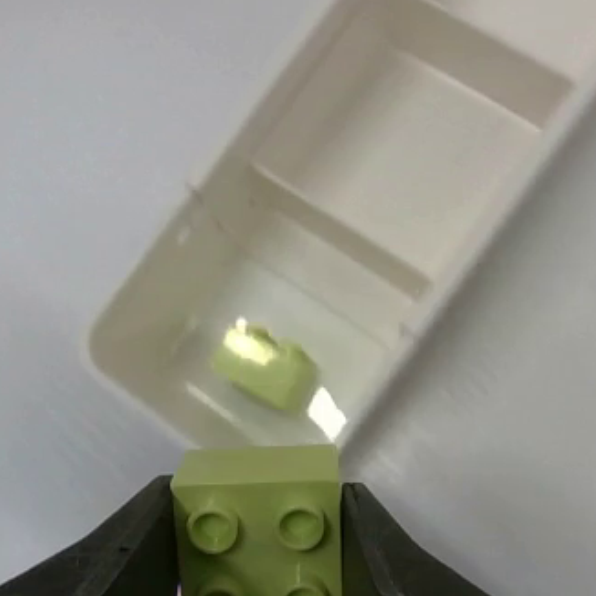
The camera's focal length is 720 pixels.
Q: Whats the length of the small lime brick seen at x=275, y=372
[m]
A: Approx. 0.040 meters.
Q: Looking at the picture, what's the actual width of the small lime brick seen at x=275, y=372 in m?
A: Approx. 0.022 meters.
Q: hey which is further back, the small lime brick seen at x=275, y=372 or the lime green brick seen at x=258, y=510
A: The small lime brick.
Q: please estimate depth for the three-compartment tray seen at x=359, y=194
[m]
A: Approx. 0.298 meters.
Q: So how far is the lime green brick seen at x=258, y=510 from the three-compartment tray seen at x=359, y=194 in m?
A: Approx. 0.200 meters.
